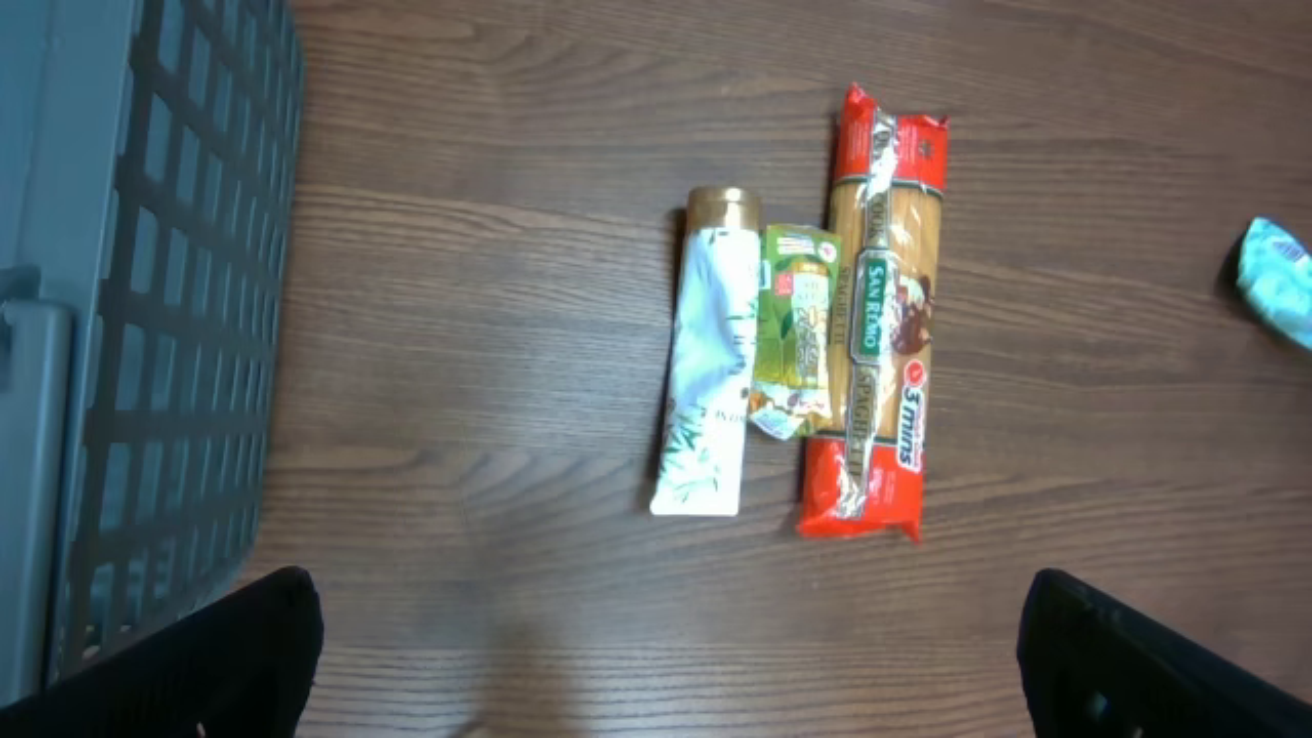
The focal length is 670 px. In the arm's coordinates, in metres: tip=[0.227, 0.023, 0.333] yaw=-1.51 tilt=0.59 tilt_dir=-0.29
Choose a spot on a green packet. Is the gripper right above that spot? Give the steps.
Green packet: pixel (790, 411)
Going straight down, the gripper lands at: (536, 471)
Gap right in the image ≈ 0.154 m
Gap up in the image ≈ 0.040 m
Image right, in the arm's axes = (cos(yaw), sin(yaw)) = (cos(-1.51), sin(-1.51)) = (0.061, -0.998)
Image up, in the arm's axes = (-sin(yaw), cos(yaw)) = (0.998, 0.061)
Move = gap right * image right + gap up * image up = 0.154 * (0.061, -0.998) + 0.040 * (0.998, 0.061) = (0.049, -0.151) m
New position = tip + move = (0.227, 0.023) + (0.049, -0.151) = (0.276, -0.128) m
Distance to move = sqrt(0.049^2 + (-0.151)^2) = 0.159 m
Lined up (within 0.02 m)? 0.159 >= 0.02, so no
